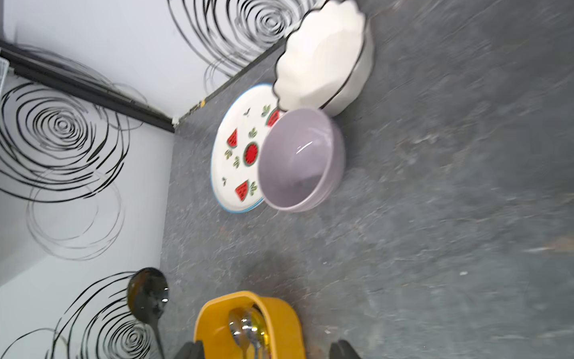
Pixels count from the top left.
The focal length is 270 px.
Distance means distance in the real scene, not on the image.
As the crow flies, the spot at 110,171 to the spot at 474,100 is 0.736 m.
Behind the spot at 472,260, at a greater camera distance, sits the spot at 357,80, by 0.090 m.
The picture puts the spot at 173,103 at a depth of 0.718 m.
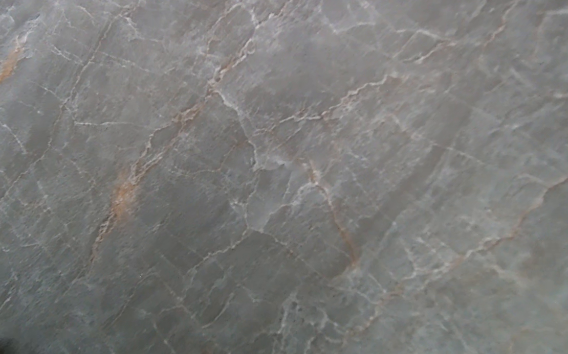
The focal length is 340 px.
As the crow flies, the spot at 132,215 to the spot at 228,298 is 0.055 m.
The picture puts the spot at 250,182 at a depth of 0.144 m.
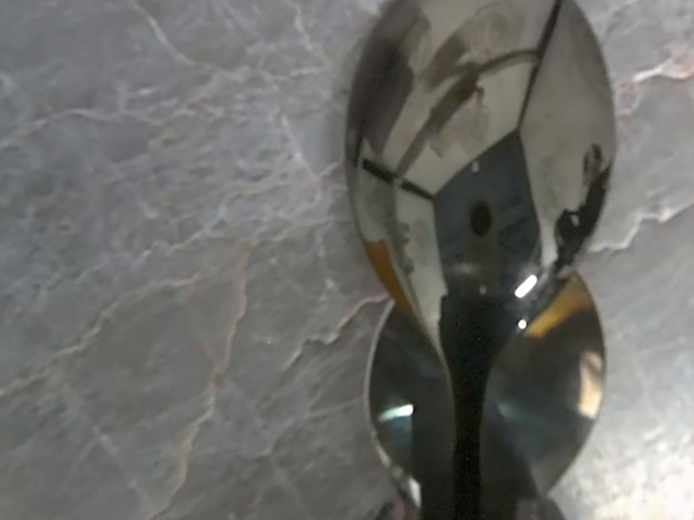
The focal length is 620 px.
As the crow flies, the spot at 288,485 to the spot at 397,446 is 0.020 m.
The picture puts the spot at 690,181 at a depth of 0.093 m.
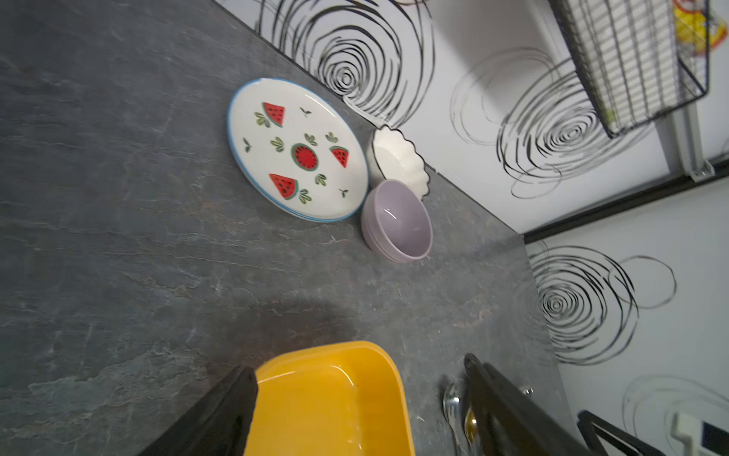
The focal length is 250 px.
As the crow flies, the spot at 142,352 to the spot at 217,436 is 0.182 m.
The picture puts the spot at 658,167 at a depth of 0.627 m.
